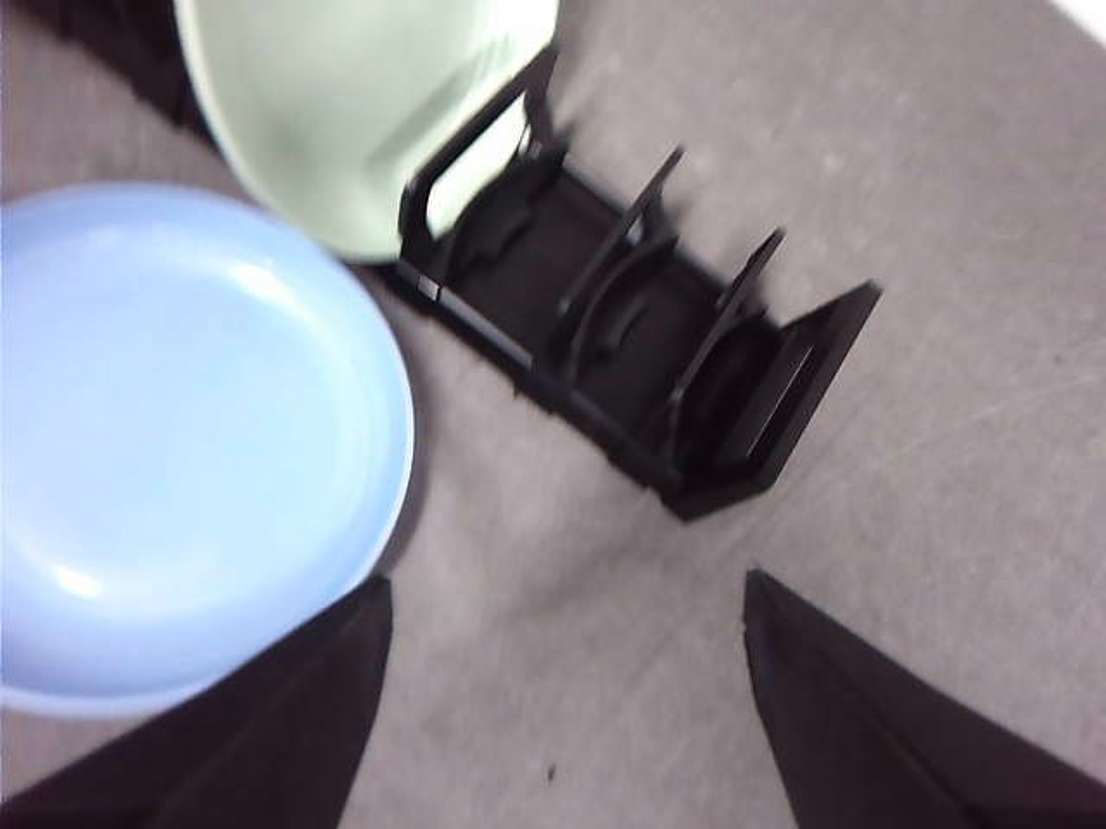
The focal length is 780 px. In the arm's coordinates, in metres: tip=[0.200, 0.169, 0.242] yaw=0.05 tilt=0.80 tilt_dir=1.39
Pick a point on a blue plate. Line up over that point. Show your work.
Blue plate: pixel (182, 432)
Spot straight below the gripper: (440, 688)
Gap right in the image ≈ -0.112 m
Gap up in the image ≈ 0.095 m
Image right, in the arm's axes = (cos(yaw), sin(yaw)) = (cos(0.05), sin(0.05)) = (0.999, 0.050)
Image up, in the arm's axes = (-sin(yaw), cos(yaw)) = (-0.050, 0.999)
Move = gap right · image right + gap up · image up = -0.112 · (0.999, 0.050) + 0.095 · (-0.050, 0.999) = (-0.117, 0.089) m
Target = tip + move = (0.200, 0.169) + (-0.117, 0.089) = (0.083, 0.258) m
Distance to move = √((-0.117)² + 0.089²) = 0.147 m
Lined up before the move (within 0.02 m)? 0.147 ≥ 0.02, so no
